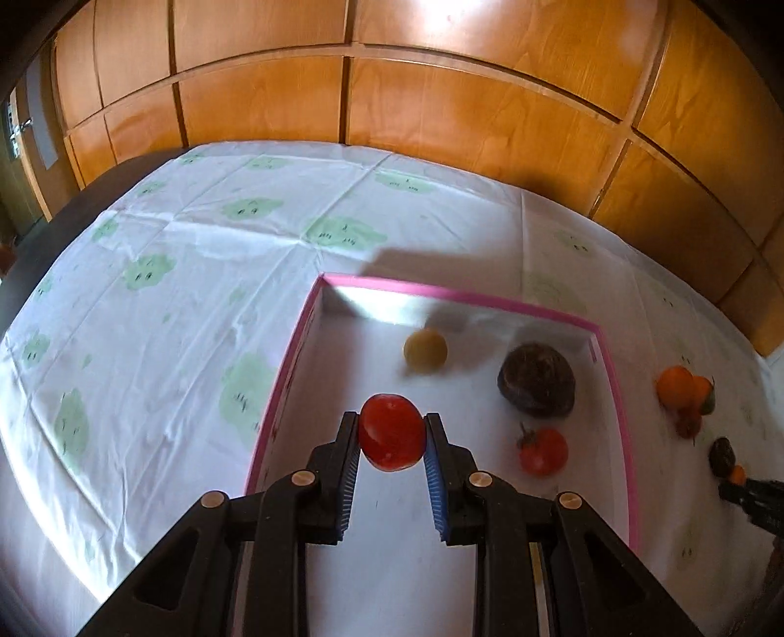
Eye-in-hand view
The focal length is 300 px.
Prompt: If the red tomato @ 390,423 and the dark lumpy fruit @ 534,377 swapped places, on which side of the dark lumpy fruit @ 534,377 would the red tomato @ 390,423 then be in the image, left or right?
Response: right

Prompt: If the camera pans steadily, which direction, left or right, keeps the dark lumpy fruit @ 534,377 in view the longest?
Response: right

